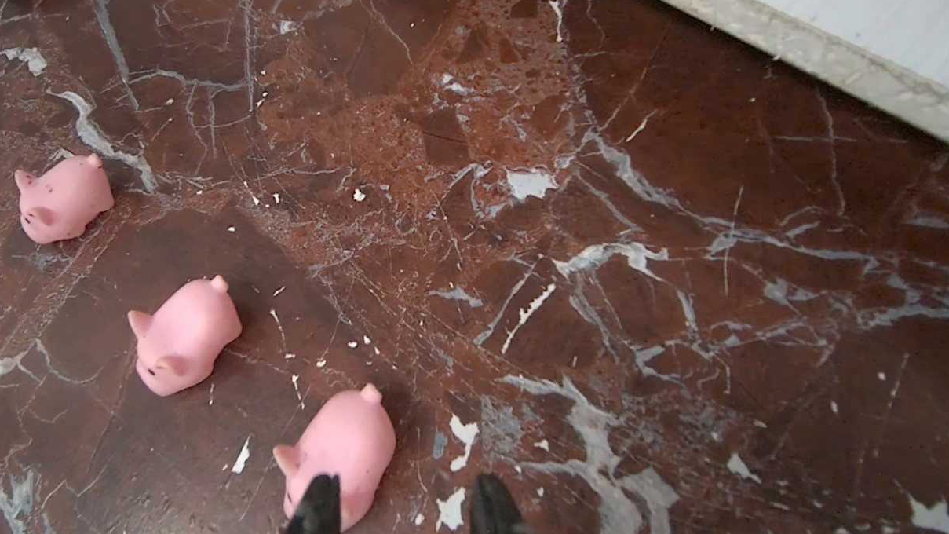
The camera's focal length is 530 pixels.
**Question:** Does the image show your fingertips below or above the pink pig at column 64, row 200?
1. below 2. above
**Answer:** 1.

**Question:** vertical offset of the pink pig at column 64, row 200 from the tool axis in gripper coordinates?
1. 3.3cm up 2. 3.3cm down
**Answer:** 2.

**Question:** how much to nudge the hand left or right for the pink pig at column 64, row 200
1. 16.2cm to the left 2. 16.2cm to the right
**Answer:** 1.

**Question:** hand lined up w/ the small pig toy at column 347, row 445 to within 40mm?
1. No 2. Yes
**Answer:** 1.

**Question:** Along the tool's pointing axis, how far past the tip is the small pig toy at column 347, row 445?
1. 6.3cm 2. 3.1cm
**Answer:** 1.

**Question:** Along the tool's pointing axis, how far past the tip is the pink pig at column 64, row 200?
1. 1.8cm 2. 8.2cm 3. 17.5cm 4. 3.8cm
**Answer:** 3.

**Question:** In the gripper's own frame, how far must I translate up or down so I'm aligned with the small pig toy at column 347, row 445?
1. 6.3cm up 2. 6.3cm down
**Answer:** 2.

